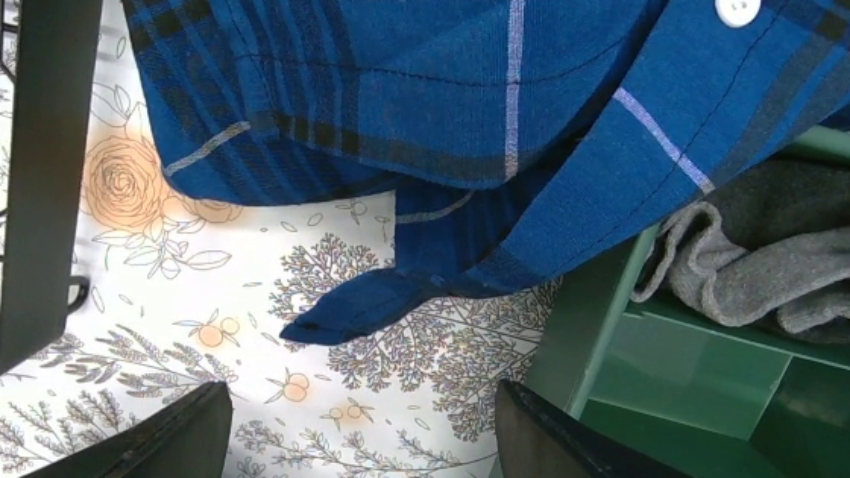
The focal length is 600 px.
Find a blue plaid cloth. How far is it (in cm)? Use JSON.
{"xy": [542, 97], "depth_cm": 13.1}
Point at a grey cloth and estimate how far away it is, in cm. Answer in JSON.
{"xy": [755, 254], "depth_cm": 20.0}
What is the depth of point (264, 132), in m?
0.185
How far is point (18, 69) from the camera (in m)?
0.188
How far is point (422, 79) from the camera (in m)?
0.138
